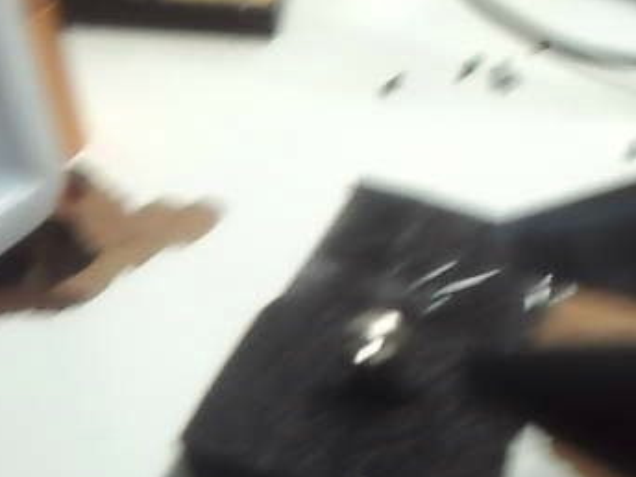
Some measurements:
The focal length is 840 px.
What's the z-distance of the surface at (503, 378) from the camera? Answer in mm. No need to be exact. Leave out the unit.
100
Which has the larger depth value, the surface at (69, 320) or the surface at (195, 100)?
surface at (195, 100)
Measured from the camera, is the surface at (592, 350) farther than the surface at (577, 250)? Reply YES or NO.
NO
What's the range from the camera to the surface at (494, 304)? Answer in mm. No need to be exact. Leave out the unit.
196
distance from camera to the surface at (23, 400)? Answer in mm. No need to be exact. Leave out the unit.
228
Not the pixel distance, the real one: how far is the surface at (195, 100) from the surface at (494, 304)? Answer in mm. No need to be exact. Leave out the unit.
185
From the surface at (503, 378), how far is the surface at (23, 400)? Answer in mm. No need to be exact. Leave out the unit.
166
